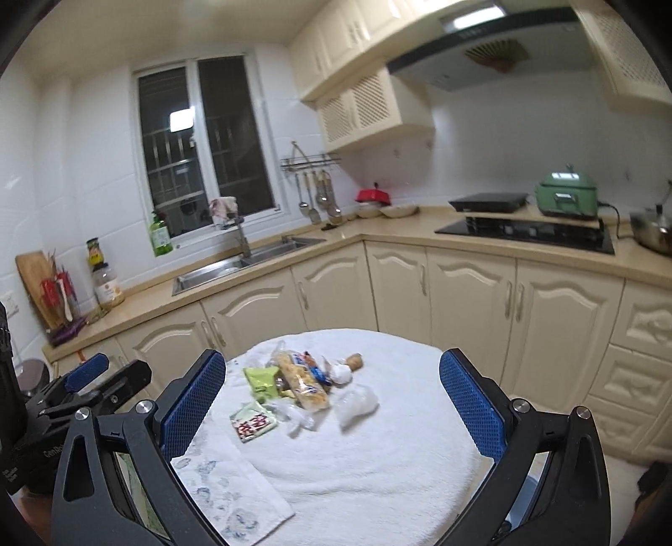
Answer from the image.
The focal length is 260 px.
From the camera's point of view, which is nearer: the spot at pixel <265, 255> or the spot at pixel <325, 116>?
spot at pixel <265, 255>
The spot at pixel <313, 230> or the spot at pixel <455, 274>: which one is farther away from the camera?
spot at pixel <313, 230>
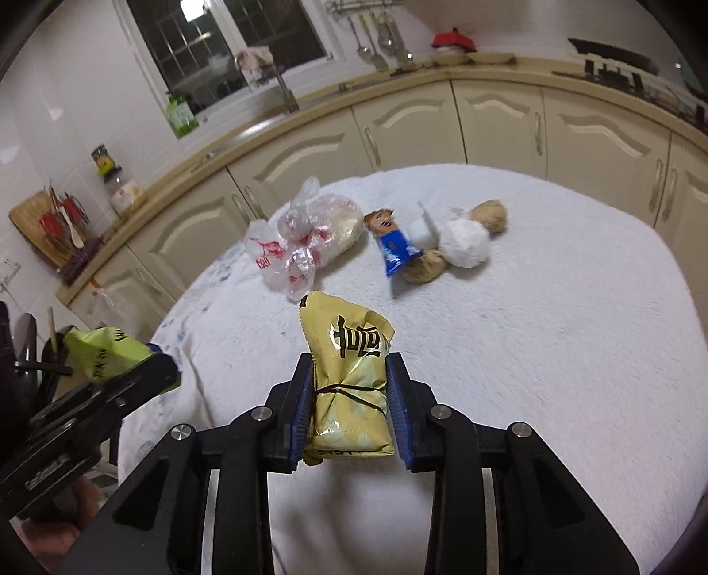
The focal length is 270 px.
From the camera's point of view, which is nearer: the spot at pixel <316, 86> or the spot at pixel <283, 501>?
spot at pixel <283, 501>
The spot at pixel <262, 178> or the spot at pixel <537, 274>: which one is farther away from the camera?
spot at pixel <262, 178>
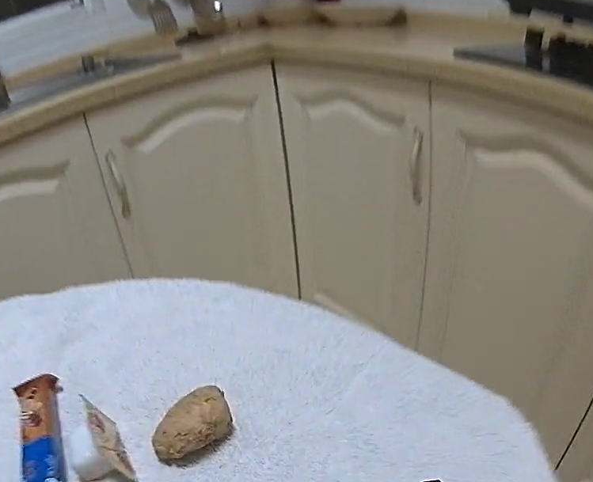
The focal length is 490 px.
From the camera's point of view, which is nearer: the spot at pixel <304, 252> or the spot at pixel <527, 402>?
spot at pixel <527, 402>
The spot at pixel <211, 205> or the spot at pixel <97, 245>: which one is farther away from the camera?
spot at pixel <211, 205>
